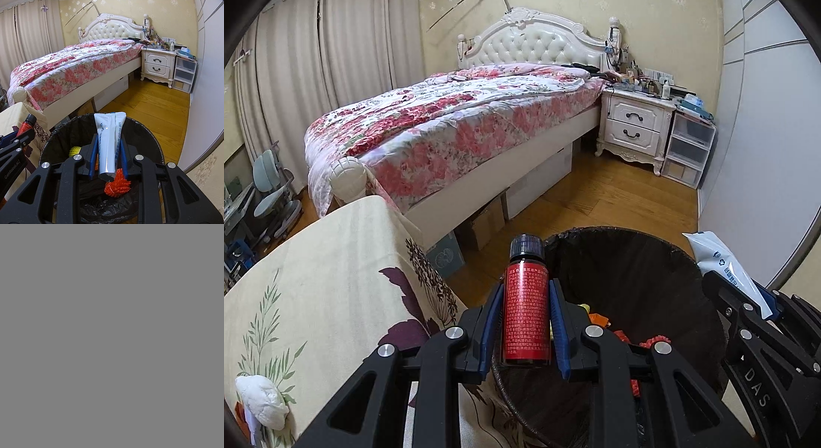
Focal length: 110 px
The camera depth at the point at 152,87 is 150 centimeters.
Between the point at 121,58 and the bin at 145,130, the one that lies farther from the camera is the point at 121,58.
Between the point at 186,87 and the point at 84,121, the one closer to the camera is the point at 84,121.
The distance between the lens and the point at 55,52 is 178 centimeters.
